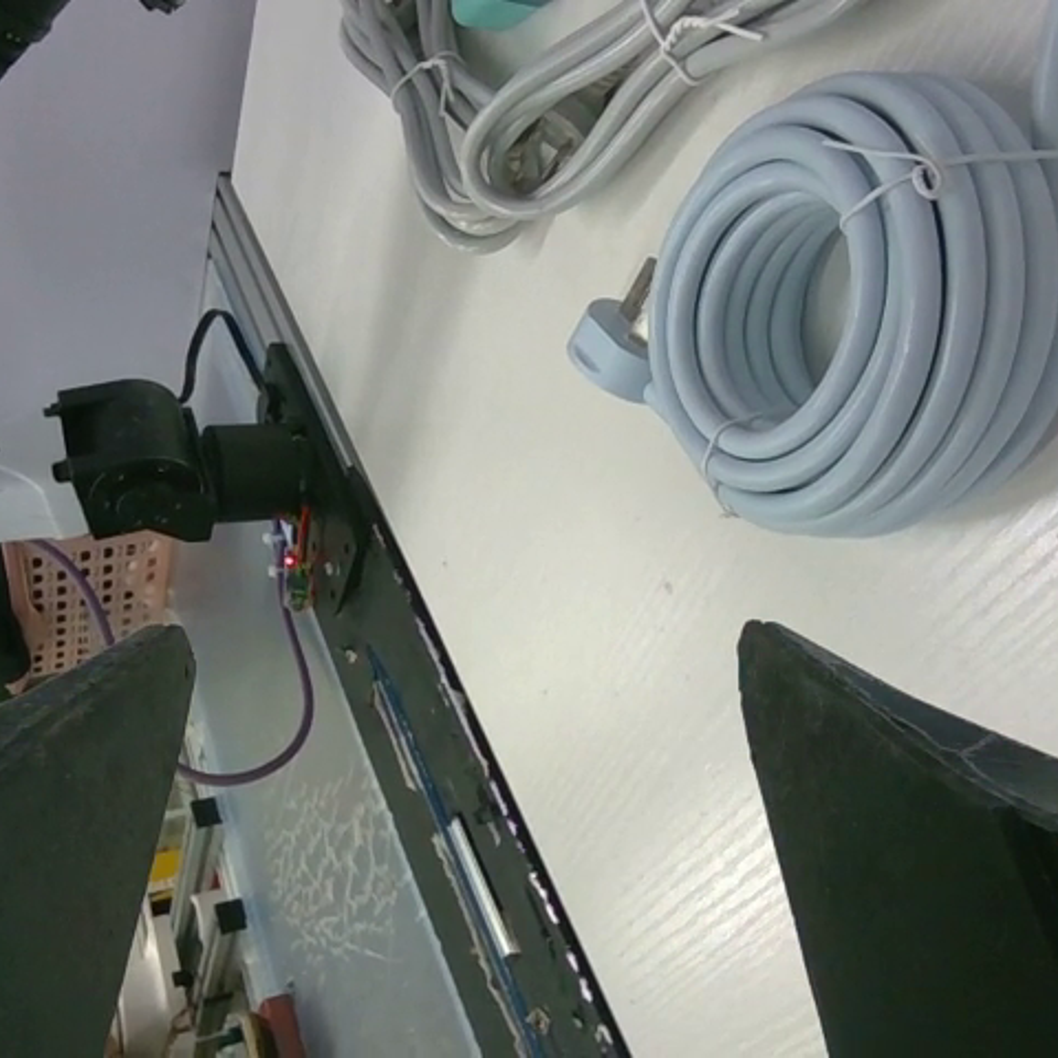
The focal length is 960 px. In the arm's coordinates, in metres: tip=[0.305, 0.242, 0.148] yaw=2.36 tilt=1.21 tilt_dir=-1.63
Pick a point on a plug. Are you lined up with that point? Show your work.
Plug: pixel (607, 347)
Going straight down, the gripper lands at: (994, 573)
Offset right in the picture ≈ -0.107 m
Offset up in the picture ≈ 0.058 m
Picture right, in the arm's axes = (cos(yaw), sin(yaw)) = (cos(2.36), sin(2.36)) = (-0.710, 0.704)
Picture up, in the arm's axes = (-sin(yaw), cos(yaw)) = (-0.704, -0.710)
Move = offset right × picture right + offset up × picture up = -0.107 × (-0.710, 0.704) + 0.058 × (-0.704, -0.710) = (0.035, -0.117) m
Goal = tip + move = (0.305, 0.242) + (0.035, -0.117) = (0.340, 0.125) m
Distance to move = √(0.035² + (-0.117)²) = 0.122 m
Lined up (within 0.02 m)? 0.122 ≥ 0.02, so no
